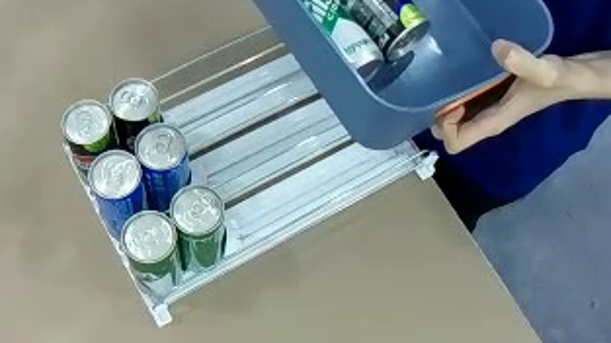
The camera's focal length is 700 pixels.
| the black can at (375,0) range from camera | 59 centimeters |
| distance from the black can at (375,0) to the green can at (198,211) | 25 centimeters |
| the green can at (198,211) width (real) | 4 centimeters |
